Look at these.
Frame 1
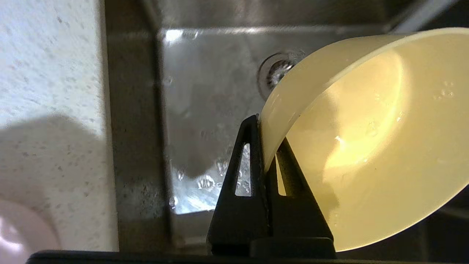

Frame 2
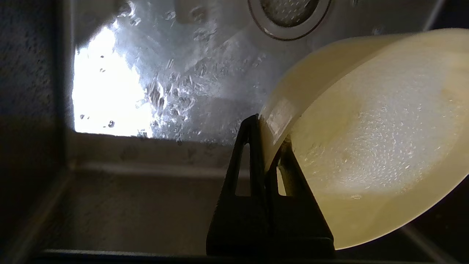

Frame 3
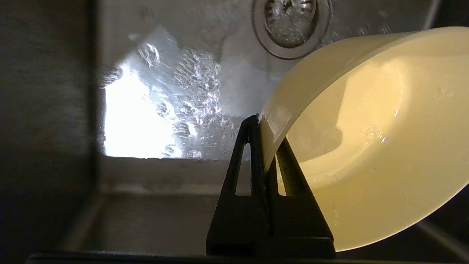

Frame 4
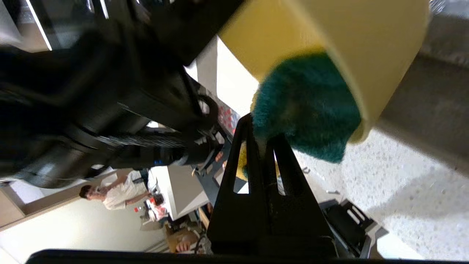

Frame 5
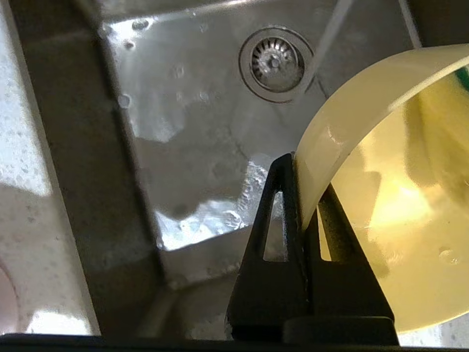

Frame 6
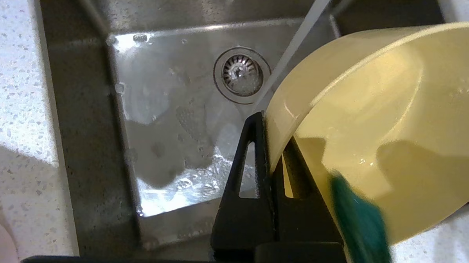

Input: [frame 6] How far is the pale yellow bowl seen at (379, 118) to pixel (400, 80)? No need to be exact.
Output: About 1 inch.
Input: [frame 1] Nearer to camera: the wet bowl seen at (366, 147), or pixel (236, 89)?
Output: Going with the wet bowl seen at (366, 147).
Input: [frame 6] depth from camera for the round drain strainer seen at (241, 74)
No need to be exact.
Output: It's 20 inches away.
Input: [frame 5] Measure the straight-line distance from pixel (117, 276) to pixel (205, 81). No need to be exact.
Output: That's roughly 12 inches.
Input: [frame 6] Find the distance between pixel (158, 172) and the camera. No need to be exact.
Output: Its depth is about 18 inches.
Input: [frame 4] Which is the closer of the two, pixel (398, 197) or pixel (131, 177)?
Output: Pixel (398, 197) is nearer.
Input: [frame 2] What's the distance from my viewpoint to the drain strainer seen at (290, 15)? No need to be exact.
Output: Roughly 12 inches.
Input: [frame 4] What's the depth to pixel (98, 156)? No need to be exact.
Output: It's roughly 7 inches from the lens.
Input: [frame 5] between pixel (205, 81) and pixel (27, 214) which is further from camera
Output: Pixel (205, 81), it's more distant.
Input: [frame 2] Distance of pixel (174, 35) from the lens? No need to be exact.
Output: 11 inches.
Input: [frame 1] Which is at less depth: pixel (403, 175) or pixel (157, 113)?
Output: Pixel (403, 175) is closest.
